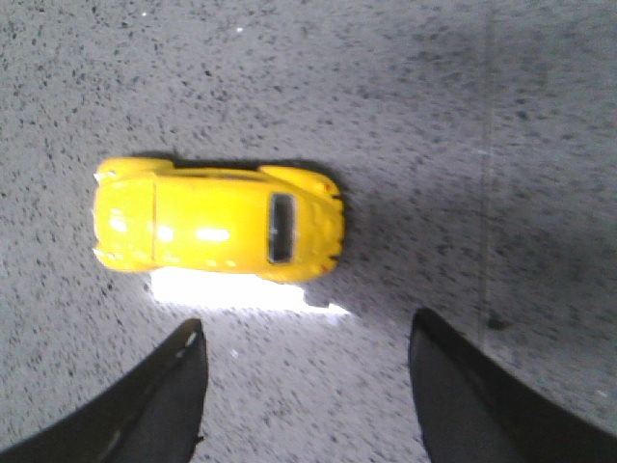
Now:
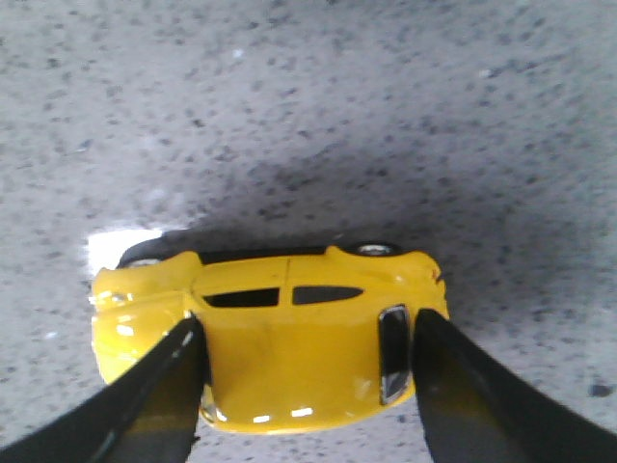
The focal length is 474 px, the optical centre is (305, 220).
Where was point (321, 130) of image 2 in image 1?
[289, 87]
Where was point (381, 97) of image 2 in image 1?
[331, 69]
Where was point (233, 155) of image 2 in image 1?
[228, 97]
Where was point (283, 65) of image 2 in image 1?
[268, 40]
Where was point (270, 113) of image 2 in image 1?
[255, 71]
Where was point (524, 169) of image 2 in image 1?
[434, 131]
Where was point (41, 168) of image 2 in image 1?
[105, 92]
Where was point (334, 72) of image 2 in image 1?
[302, 47]
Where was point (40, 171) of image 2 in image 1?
[104, 93]
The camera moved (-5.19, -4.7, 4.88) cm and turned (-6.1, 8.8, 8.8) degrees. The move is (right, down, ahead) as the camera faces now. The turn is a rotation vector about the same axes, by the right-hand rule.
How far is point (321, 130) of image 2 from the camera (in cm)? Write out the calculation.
In image 1: (289, 87)
Lens distortion: small
Corrected for the turn = (289, 87) rotated by (6.1, -8.8, -8.8) degrees = (188, 37)
Parallax in x = 188 - 321 = -133 px
Pixels from centre = 188 - 305 = -117 px
Depth = (focal length * move right - pixels from centre * move ahead) / parallax = (474 * (-5.19) - (-117) * 4.88) / (-133) = (-2460.06 - (-570.96)) / (-133) = -1889.1 / (-133) = 14.2 cm
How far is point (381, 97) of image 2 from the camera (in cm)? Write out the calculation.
In image 1: (331, 69)
Lens distortion: small
Corrected for the turn = (331, 69) rotated by (6.1, -8.8, -8.8) degrees = (229, 13)
Parallax in x = 229 - 381 = -152 px
Pixels from centre = 229 - 305 = -76 px
Depth = (focal length * move right - pixels from centre * move ahead) / parallax = (474 * (-5.19) - (-76) * 4.88) / (-152) = (-2460.06 - (-370.88)) / (-152) = -2089.18 / (-152) = 13.7 cm
